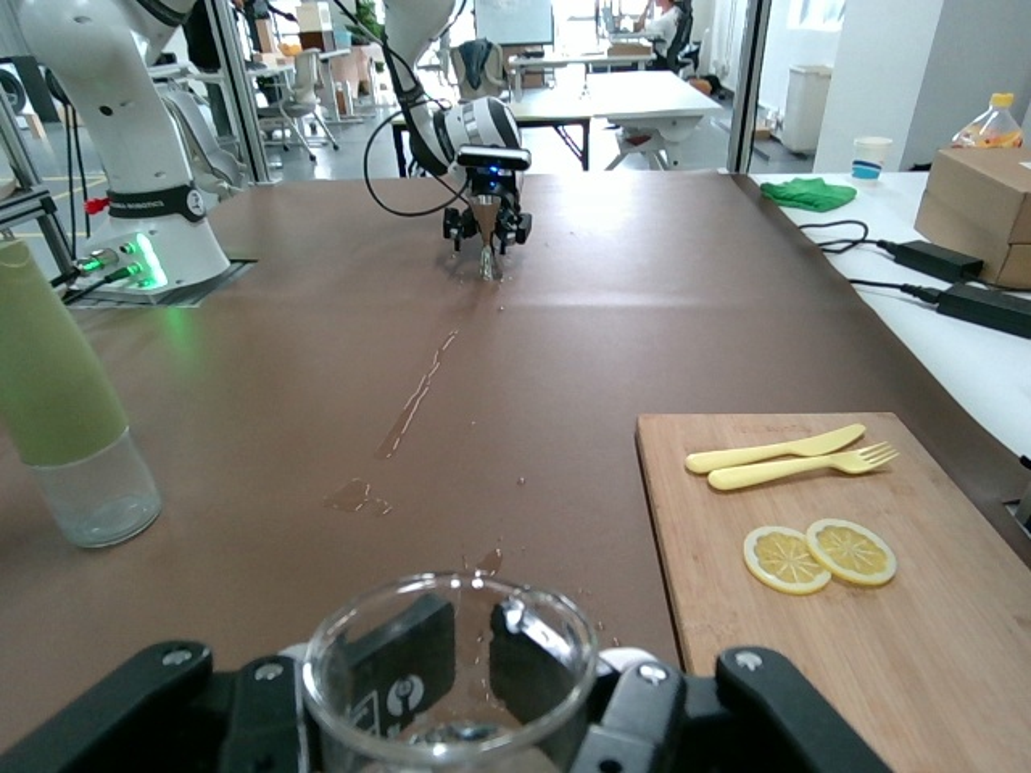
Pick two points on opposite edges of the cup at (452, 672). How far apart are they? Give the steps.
Physical size ≈ 5.0 cm
Opposite edges: (303, 672), (595, 672)
Size in the image = 595 - 303 = 292 px
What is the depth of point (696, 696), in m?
0.11
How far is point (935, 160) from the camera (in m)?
1.01
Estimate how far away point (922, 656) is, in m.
0.36
